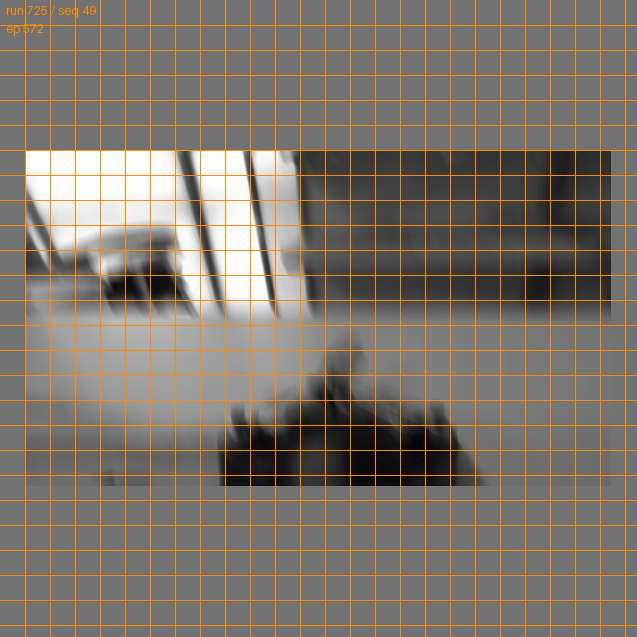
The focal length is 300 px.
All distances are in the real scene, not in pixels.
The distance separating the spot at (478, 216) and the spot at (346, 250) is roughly 56.9 centimetres.
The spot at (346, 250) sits 101.7 centimetres from the camera.
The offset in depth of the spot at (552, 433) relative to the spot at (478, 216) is -93.1 centimetres.
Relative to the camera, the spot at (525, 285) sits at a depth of 119.9 centimetres.
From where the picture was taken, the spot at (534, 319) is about 38.2 centimetres away.
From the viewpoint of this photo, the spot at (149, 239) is 172.5 centimetres away.
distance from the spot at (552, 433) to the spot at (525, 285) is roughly 118.5 centimetres
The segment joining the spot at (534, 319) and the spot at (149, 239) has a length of 190.2 centimetres.
